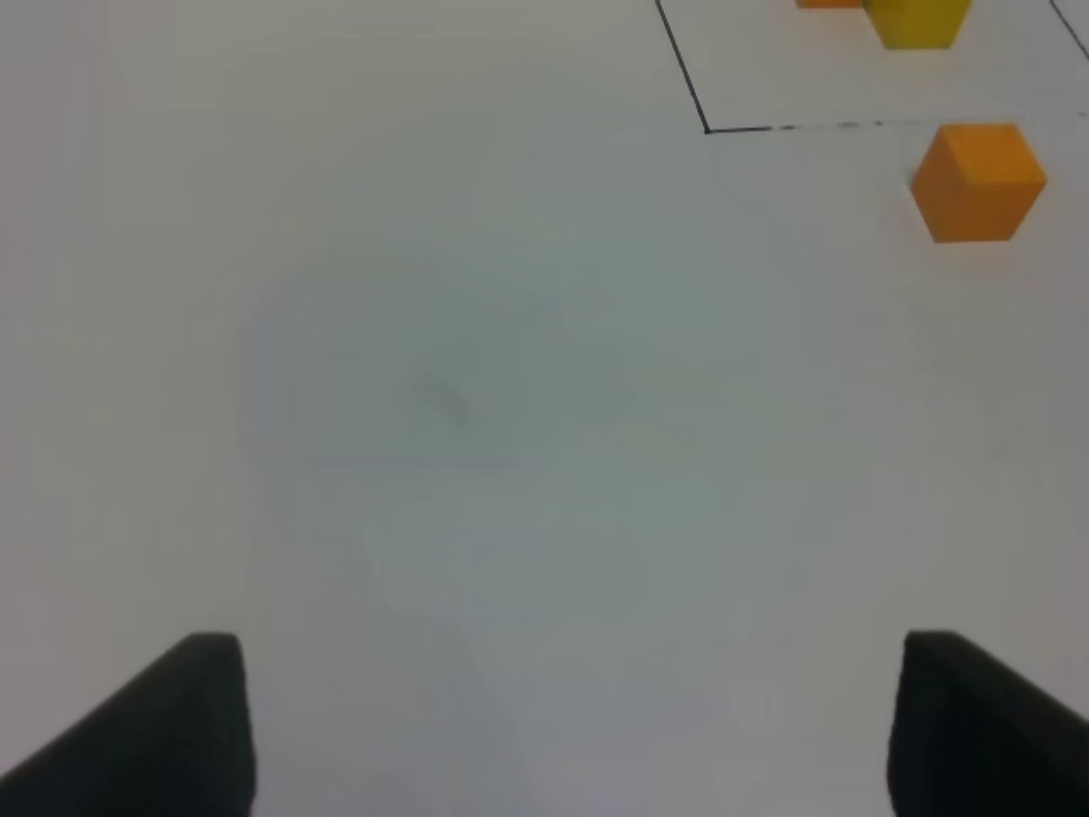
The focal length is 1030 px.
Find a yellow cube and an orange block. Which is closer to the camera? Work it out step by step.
Yellow cube: at (921, 29), depth ≈ 58.0 cm
Orange block: at (977, 186), depth ≈ 46.8 cm
Compare the depths: 46.8 < 58.0
Answer: orange block
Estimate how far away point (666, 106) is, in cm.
54.1
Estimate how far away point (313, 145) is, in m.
0.50
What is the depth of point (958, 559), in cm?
38.9
